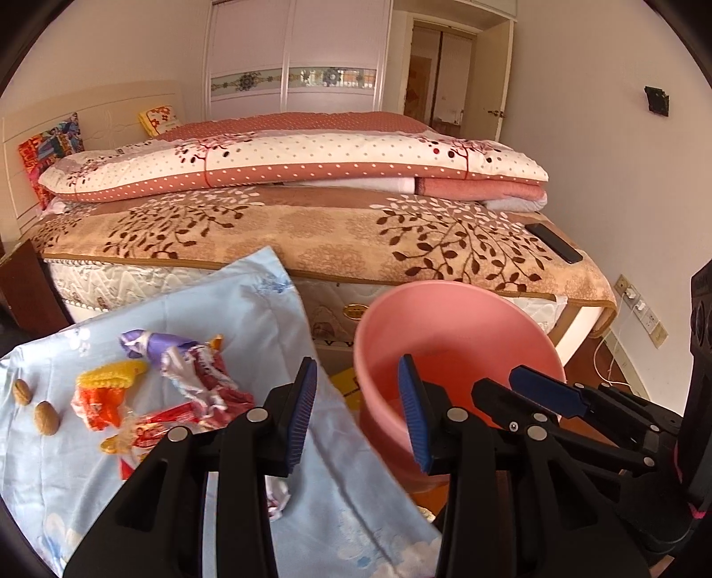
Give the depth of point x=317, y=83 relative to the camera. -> 189.7 cm, roughly.
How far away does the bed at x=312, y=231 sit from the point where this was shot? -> Roughly 44.4 cm.
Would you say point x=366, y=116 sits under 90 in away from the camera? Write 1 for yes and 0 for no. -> 1
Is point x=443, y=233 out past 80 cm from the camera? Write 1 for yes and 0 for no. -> 0
